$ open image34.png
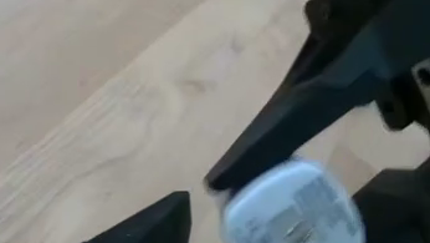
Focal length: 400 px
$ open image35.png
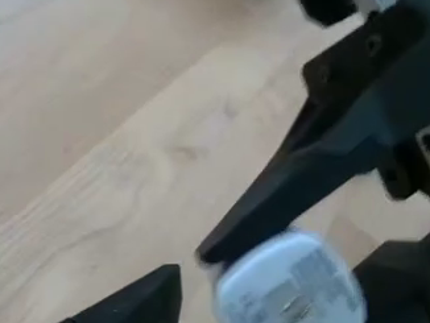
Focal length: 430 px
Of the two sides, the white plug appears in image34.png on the right.
